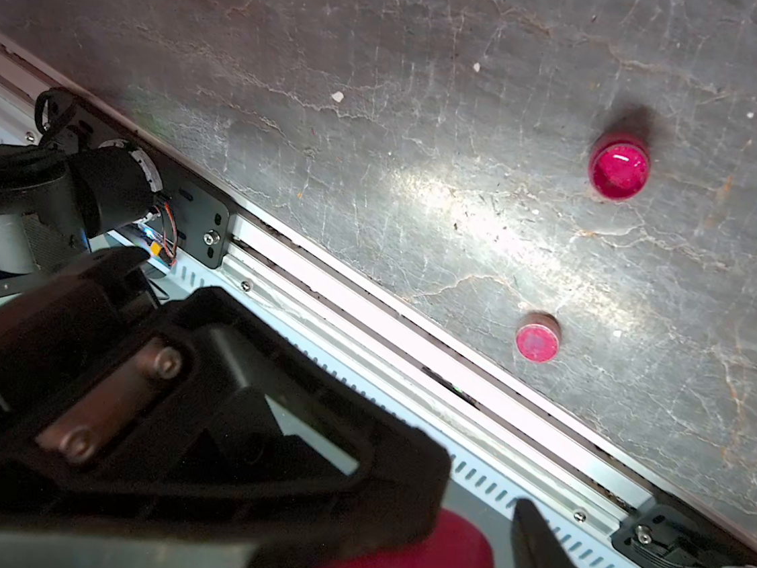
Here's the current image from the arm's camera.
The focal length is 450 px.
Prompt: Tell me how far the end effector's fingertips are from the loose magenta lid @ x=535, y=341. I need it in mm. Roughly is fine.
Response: roughly 256mm

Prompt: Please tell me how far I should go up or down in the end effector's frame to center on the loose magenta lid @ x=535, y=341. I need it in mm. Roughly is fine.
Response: 105mm down

